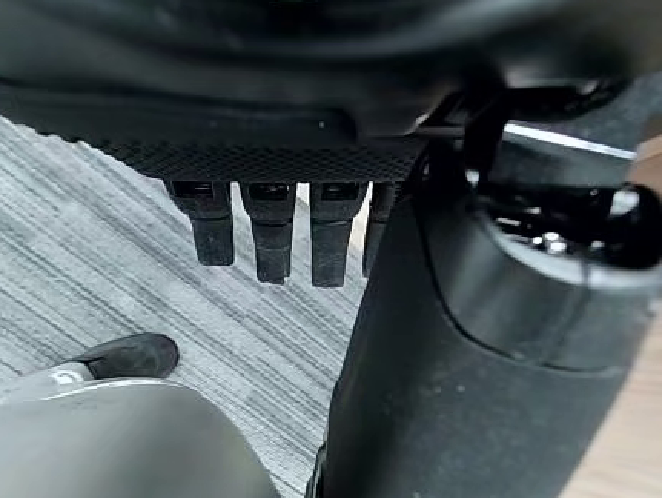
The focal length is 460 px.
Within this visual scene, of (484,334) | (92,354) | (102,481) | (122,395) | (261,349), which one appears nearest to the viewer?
(484,334)

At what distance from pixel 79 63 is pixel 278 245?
12.3 centimetres

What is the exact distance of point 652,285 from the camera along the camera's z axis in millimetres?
53

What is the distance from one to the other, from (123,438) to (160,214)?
52.1 cm

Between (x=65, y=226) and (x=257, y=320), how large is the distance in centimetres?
25.8

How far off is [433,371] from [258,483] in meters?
0.064

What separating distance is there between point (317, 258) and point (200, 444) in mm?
86

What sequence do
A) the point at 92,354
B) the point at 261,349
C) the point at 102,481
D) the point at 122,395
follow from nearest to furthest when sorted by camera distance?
the point at 102,481, the point at 122,395, the point at 92,354, the point at 261,349

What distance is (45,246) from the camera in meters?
0.534

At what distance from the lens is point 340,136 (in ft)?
0.217

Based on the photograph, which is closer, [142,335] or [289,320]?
[142,335]

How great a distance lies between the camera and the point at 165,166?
0.297 feet

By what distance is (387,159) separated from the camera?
80 mm

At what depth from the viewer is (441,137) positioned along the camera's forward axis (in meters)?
0.067

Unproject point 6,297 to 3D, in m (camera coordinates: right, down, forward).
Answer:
(-0.361, 0.054, 0.512)

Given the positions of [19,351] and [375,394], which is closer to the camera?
[375,394]

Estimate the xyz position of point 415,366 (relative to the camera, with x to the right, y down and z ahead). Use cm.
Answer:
(1.1, 1.5, 6.2)

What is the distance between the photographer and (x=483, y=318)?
56 millimetres

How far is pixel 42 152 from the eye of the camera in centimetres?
54.7

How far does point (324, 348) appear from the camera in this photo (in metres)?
0.659

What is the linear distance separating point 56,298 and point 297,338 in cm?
29.9

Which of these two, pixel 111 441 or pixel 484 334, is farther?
pixel 111 441

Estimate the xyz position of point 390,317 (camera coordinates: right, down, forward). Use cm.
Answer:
(0.8, 0.9, 6.5)
